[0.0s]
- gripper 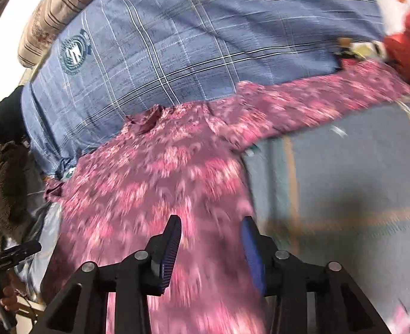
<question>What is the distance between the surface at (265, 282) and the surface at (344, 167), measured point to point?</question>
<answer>~172 millimetres</answer>
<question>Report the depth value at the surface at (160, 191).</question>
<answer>~246 millimetres</answer>
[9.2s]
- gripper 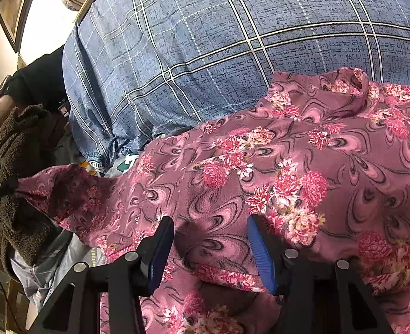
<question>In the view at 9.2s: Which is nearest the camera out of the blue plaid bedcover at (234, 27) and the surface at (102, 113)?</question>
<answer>the blue plaid bedcover at (234, 27)</answer>
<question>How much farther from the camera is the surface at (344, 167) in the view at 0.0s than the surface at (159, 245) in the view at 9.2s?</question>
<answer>76 millimetres</answer>
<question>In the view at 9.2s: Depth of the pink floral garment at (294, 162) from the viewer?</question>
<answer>~122 millimetres</answer>
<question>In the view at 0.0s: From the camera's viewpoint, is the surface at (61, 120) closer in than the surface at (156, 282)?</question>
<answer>no</answer>
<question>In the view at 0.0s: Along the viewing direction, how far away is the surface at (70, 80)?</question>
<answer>~407 millimetres</answer>
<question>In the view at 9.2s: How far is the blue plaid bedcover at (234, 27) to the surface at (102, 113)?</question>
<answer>~348 millimetres</answer>
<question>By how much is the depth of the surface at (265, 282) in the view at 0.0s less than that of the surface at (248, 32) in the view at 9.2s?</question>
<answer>119 millimetres</answer>
